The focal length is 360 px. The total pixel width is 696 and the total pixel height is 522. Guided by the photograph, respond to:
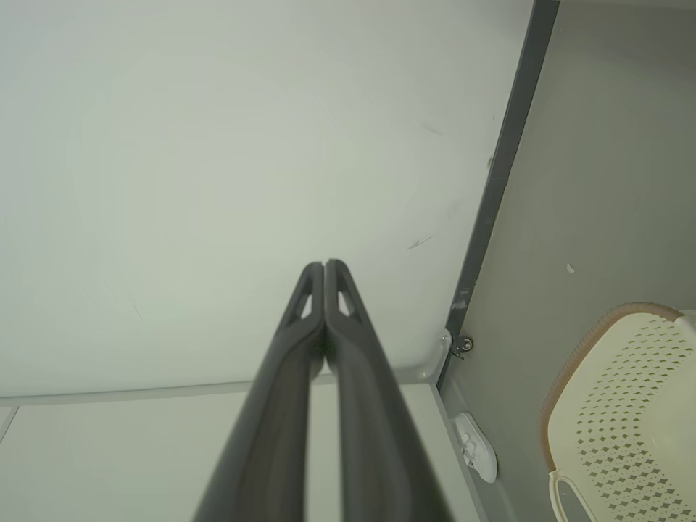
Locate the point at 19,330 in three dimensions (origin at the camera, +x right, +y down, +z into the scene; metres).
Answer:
(-0.730, 0.157, 0.709)

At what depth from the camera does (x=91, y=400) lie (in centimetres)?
85.1

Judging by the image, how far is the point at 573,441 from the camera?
479 millimetres

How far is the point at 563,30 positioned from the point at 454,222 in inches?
14.30

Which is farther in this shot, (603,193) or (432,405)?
(432,405)

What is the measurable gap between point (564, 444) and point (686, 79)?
1.467ft

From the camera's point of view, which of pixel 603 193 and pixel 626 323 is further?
pixel 603 193

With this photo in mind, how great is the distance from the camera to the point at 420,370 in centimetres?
101.6

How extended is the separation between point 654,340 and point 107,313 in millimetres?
909

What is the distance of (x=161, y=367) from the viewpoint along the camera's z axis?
34.02 inches

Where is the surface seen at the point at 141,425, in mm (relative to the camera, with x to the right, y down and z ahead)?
(-505, 406, 823)

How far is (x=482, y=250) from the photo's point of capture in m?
0.844

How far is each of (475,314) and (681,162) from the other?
53.5cm

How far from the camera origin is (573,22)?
561mm

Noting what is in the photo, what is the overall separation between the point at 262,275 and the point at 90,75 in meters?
0.459

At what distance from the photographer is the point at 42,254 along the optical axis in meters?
0.621

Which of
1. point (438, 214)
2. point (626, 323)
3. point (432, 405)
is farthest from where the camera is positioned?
point (432, 405)

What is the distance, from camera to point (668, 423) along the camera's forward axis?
0.457 metres

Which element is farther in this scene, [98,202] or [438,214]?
[438,214]

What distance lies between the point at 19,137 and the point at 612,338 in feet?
2.753

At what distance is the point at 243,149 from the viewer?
59.8cm

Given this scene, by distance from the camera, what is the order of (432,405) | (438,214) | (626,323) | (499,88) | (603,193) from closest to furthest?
(626,323)
(603,193)
(499,88)
(438,214)
(432,405)

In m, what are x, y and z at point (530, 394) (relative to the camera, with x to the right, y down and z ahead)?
(0.350, 0.259, 0.734)
